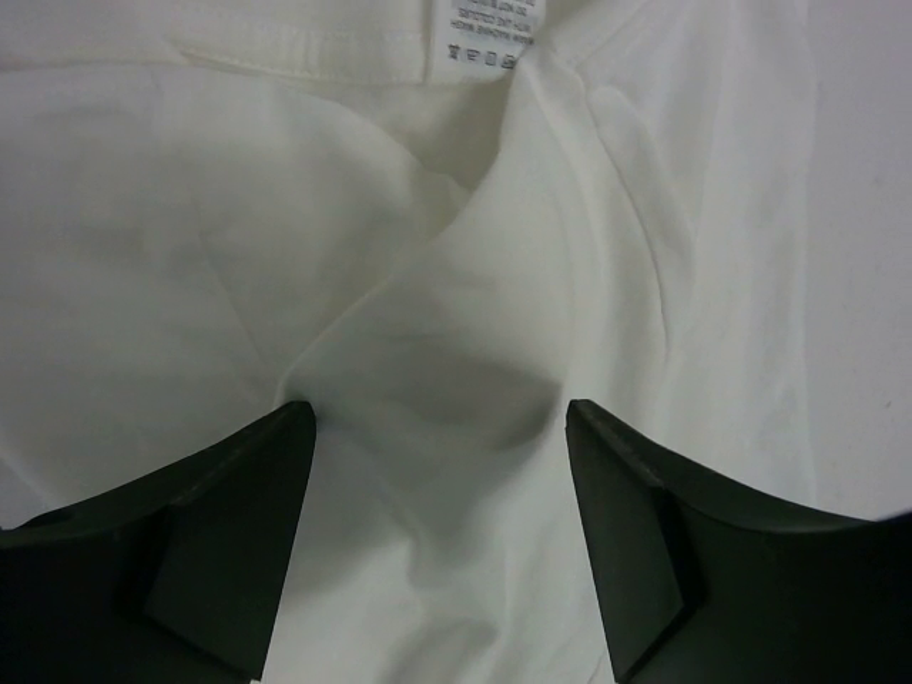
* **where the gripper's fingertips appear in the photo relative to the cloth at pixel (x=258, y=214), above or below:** Below
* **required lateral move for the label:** Right
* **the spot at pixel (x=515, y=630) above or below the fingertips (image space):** Below
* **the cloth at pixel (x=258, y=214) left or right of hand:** Left
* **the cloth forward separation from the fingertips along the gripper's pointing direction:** 3 cm
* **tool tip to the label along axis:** 6 cm
